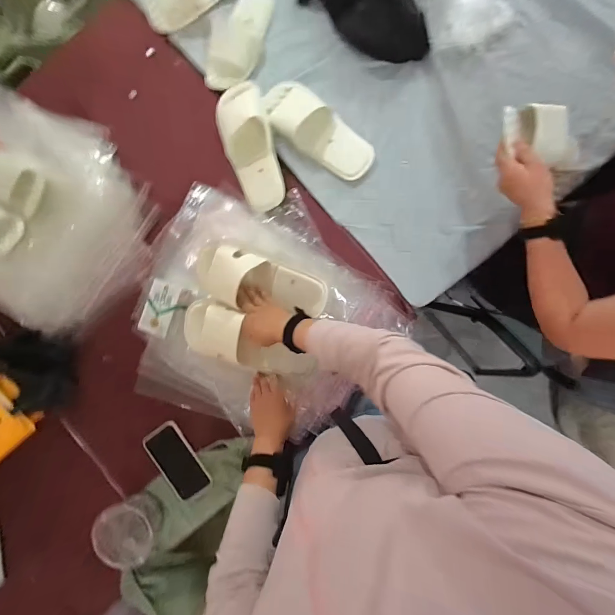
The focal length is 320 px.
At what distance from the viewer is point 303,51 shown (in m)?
0.664

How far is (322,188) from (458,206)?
28.2 centimetres

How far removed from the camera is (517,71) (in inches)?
24.91

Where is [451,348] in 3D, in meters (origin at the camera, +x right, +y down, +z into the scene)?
(0.557, 0.158, 1.226)

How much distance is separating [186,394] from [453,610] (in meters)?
0.594

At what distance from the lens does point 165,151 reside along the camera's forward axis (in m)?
0.820

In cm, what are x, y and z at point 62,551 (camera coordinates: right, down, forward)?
(-53.4, 53.2, 69.1)

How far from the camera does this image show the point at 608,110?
0.613 m

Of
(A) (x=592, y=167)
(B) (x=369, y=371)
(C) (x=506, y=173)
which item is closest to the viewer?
(B) (x=369, y=371)

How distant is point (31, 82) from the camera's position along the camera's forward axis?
61.8 cm

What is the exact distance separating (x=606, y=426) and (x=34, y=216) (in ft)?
5.586

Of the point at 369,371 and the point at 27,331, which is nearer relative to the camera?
the point at 369,371

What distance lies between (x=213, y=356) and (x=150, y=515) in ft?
1.181

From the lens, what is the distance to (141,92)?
0.729m

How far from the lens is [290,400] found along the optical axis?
645mm

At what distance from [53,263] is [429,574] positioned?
0.810 metres

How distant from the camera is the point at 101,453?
70.7 cm

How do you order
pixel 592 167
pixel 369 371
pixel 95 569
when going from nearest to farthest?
pixel 369 371 → pixel 592 167 → pixel 95 569

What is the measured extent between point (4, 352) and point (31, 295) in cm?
12.3

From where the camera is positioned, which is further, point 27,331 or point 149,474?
point 149,474

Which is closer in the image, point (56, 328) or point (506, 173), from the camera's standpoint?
point (506, 173)

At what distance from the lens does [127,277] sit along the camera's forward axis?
694 millimetres

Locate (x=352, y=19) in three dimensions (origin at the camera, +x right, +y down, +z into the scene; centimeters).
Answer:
(8.9, -56.5, 62.1)
